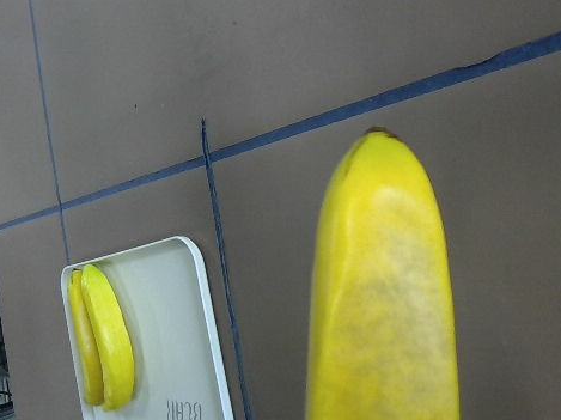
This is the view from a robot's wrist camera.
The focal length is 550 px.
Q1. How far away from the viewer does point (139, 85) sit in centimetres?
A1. 64cm

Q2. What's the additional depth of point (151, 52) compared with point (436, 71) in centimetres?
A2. 26cm

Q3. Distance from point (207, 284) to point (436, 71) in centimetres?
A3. 33cm

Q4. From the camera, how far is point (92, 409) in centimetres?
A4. 84cm

